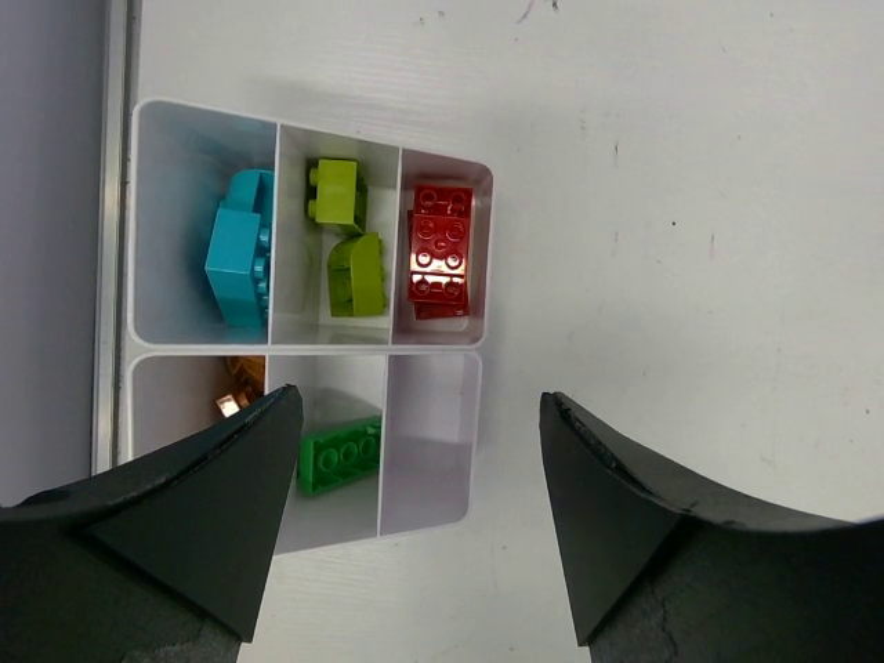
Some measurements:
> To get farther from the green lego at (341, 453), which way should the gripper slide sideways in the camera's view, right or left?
right
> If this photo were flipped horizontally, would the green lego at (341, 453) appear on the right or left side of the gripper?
right
